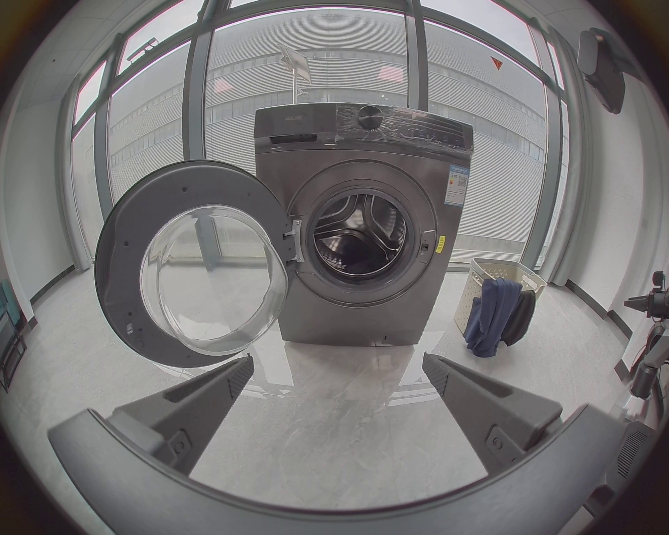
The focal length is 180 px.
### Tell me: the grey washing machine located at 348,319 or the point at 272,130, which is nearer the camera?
the point at 272,130

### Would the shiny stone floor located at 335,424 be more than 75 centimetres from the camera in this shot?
no

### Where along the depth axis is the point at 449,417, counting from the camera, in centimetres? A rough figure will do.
44 centimetres

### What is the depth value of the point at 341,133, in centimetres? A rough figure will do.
37 centimetres

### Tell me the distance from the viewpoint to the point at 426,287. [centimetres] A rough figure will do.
58 centimetres

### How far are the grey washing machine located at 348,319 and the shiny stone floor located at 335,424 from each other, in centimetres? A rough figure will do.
36 centimetres

